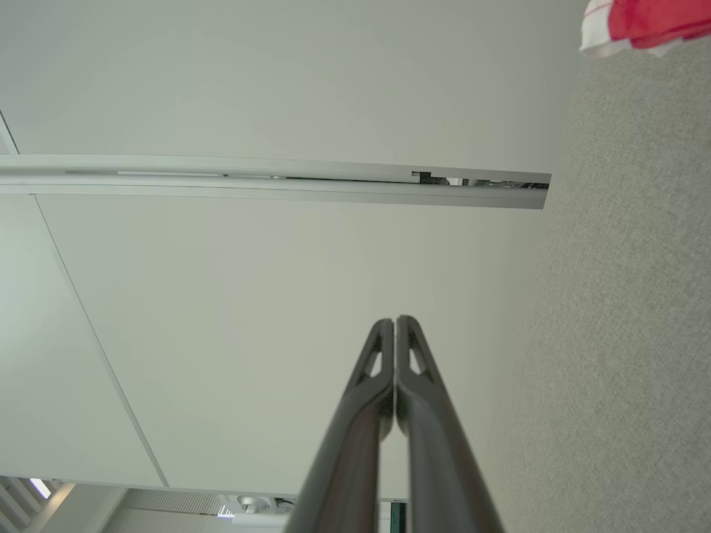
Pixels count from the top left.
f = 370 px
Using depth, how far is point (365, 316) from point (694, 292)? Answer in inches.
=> 21.8 in
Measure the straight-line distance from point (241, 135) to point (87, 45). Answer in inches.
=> 9.0 in
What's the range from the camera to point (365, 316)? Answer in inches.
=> 26.8 in
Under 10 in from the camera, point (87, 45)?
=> no
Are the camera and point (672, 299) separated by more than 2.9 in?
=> yes
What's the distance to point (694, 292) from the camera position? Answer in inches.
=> 6.0 in
